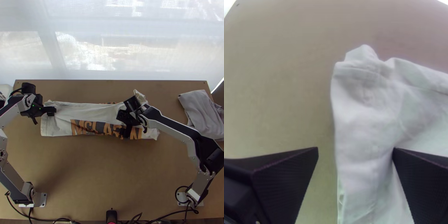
Is the surface at (296,53) set back farther from the camera than the surface at (357,165)?
[1] No
[2] Yes
2
Range to the surface at (407,26)?
[1] 7.1 cm
[2] 14.4 cm
[3] 10.1 cm
[4] 5.0 cm
2
camera to the surface at (351,86) longer than camera to the surface at (250,26)?
[1] No
[2] Yes
1
Is the surface at (330,23) out past 32 cm from the camera?
[1] No
[2] Yes
1
In the actual world, the surface at (250,26) is how far from the surface at (351,86)?
[1] 18.0 cm
[2] 32.6 cm
1
Quick sanity check: the surface at (253,153) more than 22 cm out from the camera?
[1] Yes
[2] No
2
Give an estimate of the distance between the surface at (330,23) and the surface at (357,165).
[1] 23.5 cm
[2] 15.5 cm
2
